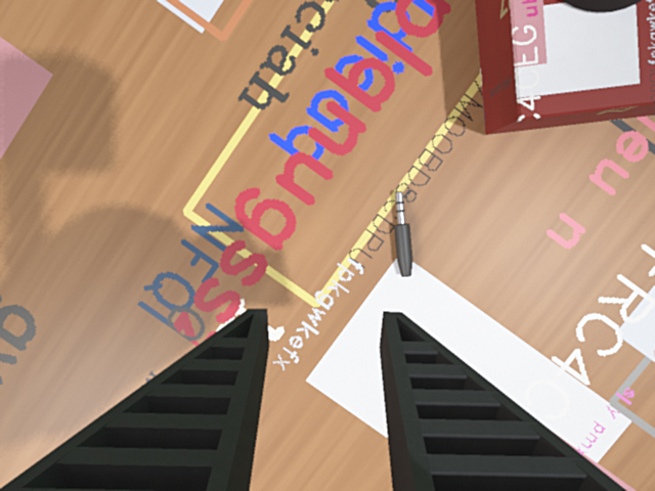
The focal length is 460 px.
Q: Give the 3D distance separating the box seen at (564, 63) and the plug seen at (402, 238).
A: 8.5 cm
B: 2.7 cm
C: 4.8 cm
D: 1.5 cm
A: A
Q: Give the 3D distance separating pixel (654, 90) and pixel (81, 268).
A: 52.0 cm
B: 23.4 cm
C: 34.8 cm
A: B
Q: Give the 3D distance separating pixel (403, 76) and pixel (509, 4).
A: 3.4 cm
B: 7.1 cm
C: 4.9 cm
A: C
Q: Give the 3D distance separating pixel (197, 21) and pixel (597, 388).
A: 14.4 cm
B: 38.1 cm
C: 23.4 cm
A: C
